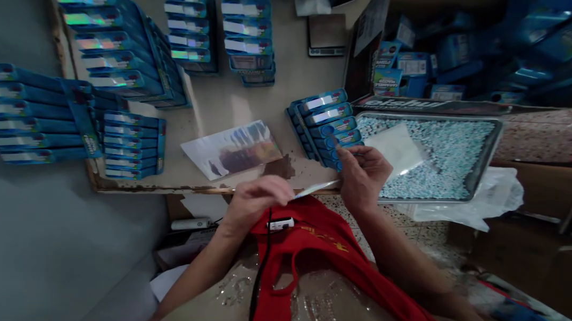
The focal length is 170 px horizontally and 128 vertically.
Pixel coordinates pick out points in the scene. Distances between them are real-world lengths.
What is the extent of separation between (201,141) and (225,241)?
353 millimetres

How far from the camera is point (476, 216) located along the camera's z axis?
88.2cm

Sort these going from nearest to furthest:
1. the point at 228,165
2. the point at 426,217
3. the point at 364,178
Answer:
the point at 364,178, the point at 228,165, the point at 426,217

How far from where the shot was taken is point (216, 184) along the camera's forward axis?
54.0 cm

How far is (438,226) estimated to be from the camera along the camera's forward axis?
70.36 inches

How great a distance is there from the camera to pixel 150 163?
17.68 inches

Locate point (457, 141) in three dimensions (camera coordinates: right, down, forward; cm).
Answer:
(58.3, -8.3, 61.6)

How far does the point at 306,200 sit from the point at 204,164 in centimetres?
39.9

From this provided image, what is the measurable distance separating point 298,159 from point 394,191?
38.8 cm

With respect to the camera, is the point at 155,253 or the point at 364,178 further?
the point at 155,253

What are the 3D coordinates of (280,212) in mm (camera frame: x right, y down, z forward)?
(-18, 224, 541)

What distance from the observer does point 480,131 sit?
608 millimetres

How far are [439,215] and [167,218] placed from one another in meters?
1.47

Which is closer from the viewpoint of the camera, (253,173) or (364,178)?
(364,178)

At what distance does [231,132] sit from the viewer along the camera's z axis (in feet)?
1.64

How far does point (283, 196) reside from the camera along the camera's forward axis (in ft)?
0.75

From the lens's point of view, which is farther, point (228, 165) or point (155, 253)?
point (155, 253)

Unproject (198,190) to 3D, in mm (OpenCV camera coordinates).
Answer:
(-283, 127, 530)

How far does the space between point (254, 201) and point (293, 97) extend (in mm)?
421

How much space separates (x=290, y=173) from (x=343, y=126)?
26.6 centimetres

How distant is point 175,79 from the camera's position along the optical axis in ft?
1.36

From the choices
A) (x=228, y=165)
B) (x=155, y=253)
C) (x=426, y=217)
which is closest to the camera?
(x=228, y=165)

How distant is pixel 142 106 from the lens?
0.47m
